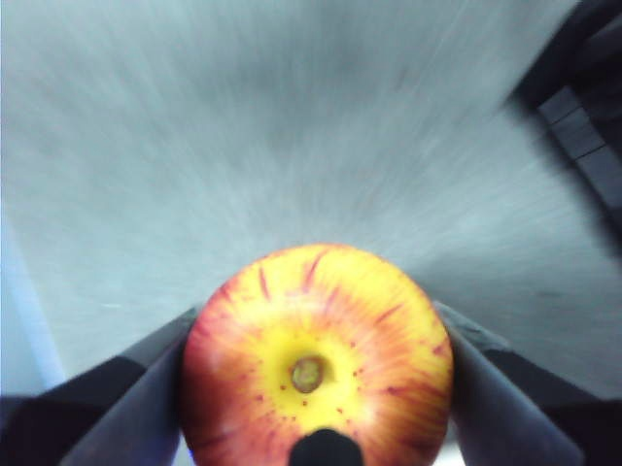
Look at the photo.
(1) What depth does the camera see the apple @ (315, 353) at?
Solution: I'd estimate 9.3 centimetres.
(2) What depth does the camera see the spot at (62, 271) at?
Solution: I'd estimate 24.6 centimetres.
(3) What depth does the camera see the spot at (499, 126) at?
Solution: I'd estimate 24.7 centimetres.
(4) What depth does the camera see the spot at (22, 90) at?
Solution: I'd estimate 27.0 centimetres.
